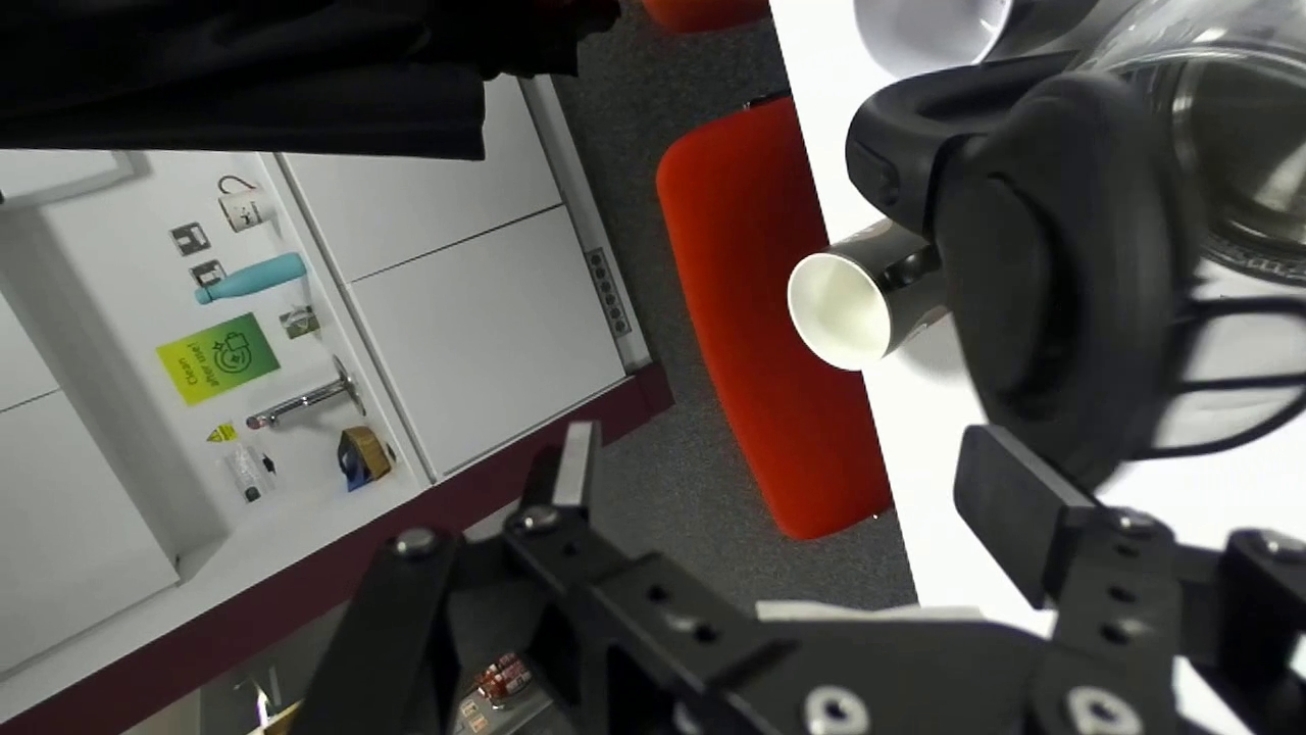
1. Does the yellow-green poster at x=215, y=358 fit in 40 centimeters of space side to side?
yes
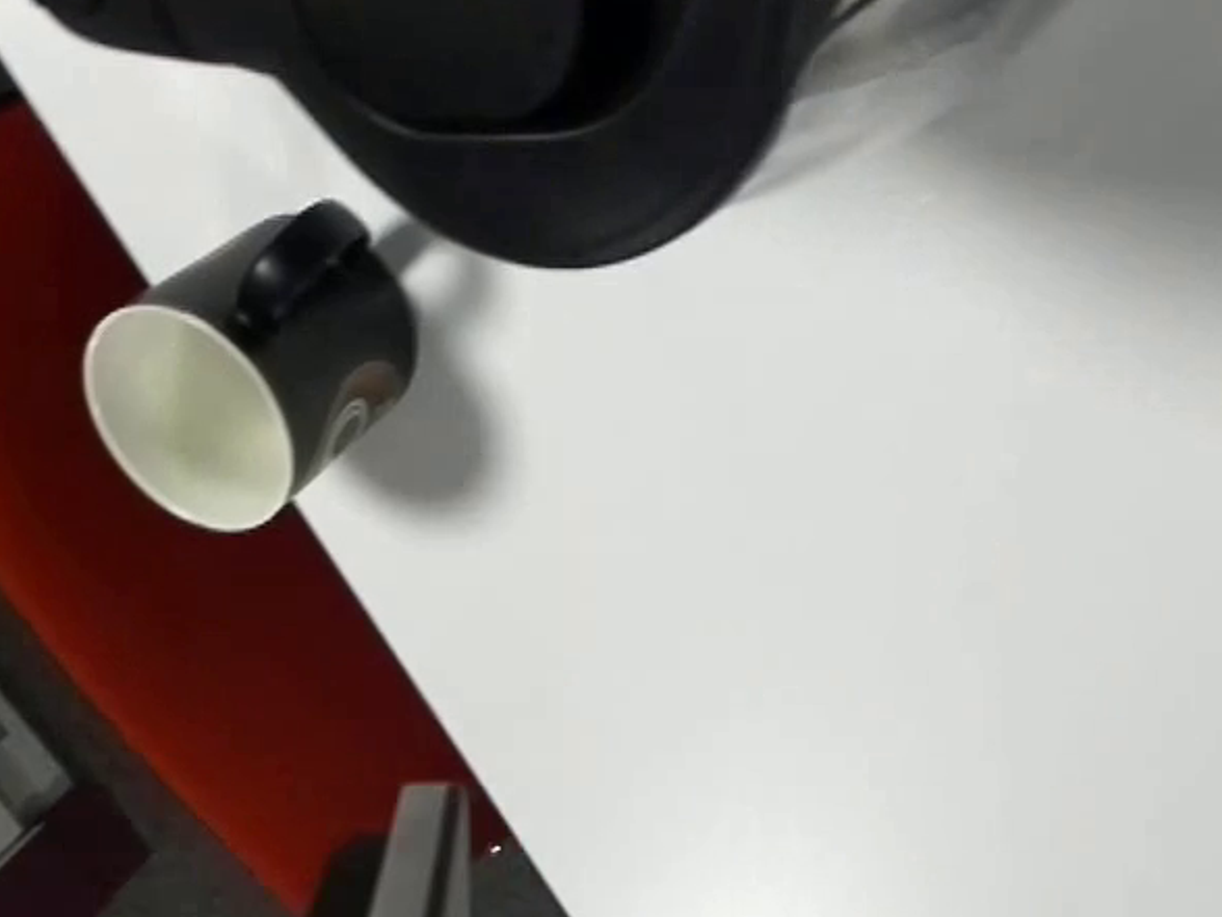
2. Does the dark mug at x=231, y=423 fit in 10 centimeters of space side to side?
yes
